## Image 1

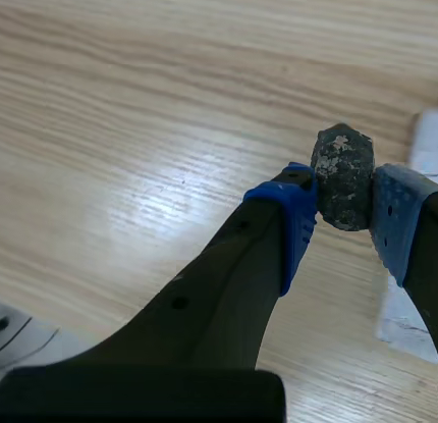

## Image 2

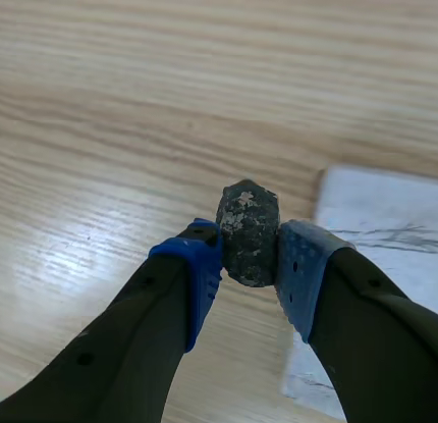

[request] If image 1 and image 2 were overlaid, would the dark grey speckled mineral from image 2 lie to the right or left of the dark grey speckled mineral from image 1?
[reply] left
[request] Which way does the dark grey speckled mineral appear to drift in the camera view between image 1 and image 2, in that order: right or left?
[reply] left
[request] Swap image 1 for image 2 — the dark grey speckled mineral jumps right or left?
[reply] left
